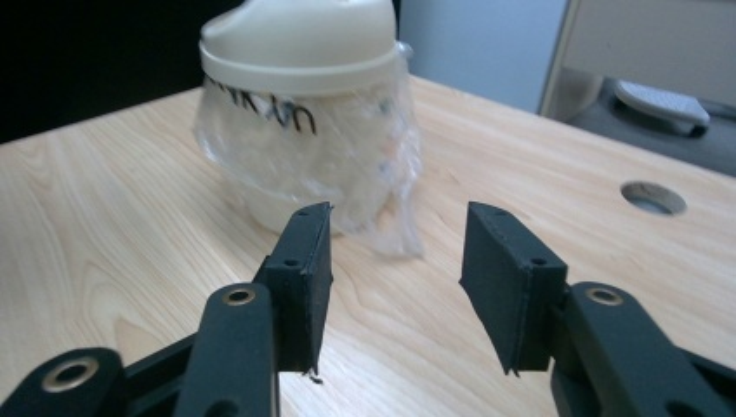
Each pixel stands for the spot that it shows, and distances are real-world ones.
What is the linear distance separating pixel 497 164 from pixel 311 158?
0.217m

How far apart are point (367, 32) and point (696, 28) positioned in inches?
51.13

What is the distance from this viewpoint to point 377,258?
0.281m

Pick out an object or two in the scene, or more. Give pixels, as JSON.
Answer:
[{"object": "clear plastic liner", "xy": [348, 165]}]

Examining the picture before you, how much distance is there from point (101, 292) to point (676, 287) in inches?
15.52

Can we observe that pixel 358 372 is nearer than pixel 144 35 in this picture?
Yes

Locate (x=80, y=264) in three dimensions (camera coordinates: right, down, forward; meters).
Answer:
(-0.216, 0.042, 0.282)

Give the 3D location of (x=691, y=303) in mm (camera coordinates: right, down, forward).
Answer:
(211, 61, 242)

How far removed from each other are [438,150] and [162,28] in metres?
0.782

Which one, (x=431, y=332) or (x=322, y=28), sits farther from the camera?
(x=431, y=332)

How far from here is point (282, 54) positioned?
209 millimetres

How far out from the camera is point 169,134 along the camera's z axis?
443 mm

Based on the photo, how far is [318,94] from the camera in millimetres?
220

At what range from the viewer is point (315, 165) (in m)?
0.239

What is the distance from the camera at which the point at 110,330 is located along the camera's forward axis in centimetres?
23.7

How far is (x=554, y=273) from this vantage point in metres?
0.071

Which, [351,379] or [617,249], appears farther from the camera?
[617,249]

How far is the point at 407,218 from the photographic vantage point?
30.2 centimetres
